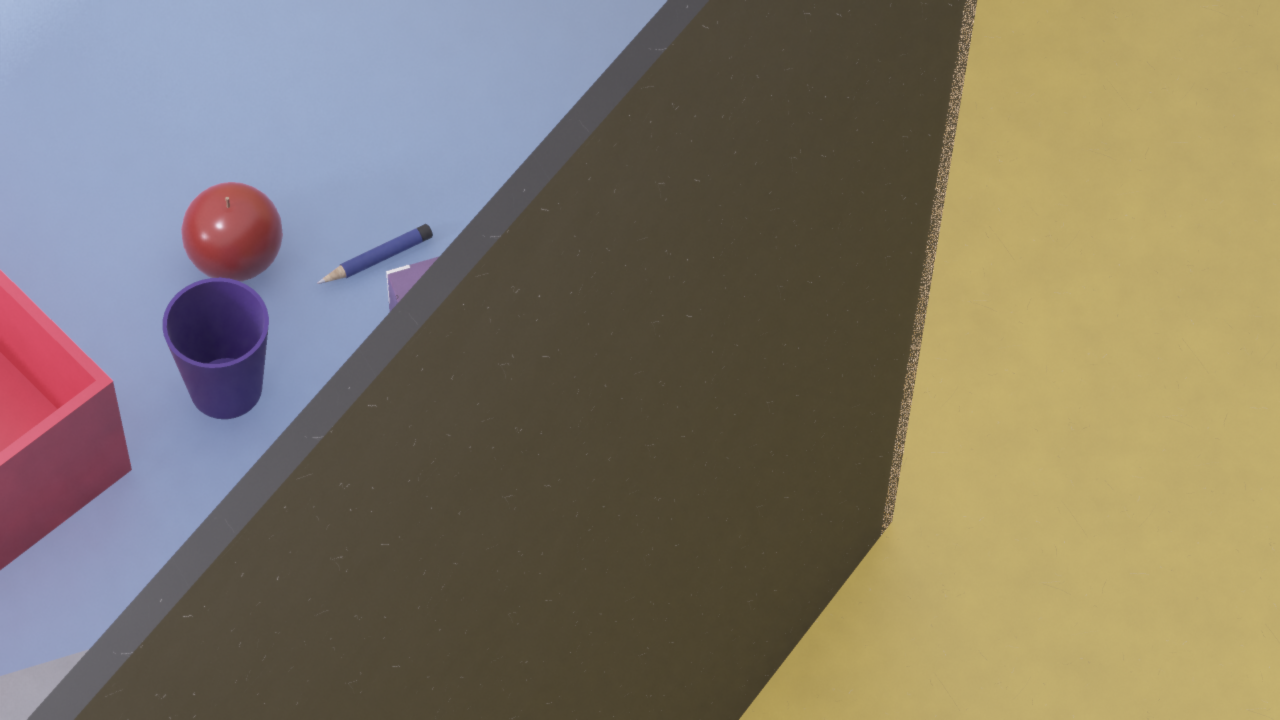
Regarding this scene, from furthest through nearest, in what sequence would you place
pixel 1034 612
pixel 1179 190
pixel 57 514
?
pixel 1179 190 → pixel 1034 612 → pixel 57 514

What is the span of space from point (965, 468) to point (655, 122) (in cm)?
123.4

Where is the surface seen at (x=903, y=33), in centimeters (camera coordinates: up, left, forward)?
(22.9, -18.5, 249.0)

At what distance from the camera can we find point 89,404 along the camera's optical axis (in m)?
2.357

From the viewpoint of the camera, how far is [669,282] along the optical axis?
233.3 cm

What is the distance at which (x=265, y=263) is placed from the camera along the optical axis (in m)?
2.515

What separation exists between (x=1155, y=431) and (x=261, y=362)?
1.171 metres

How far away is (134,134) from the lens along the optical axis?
8.560ft

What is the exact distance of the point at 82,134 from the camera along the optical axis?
260.8 cm

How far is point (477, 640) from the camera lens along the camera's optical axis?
2386 mm

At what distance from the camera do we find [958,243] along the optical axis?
3.448 m

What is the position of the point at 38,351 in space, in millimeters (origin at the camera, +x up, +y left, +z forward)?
(6, 412, 2426)

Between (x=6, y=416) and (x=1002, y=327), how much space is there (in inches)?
47.84

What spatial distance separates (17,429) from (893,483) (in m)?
0.992

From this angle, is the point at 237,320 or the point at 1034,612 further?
the point at 1034,612

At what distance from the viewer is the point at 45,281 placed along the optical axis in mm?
2541

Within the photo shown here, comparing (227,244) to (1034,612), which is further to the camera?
(1034,612)
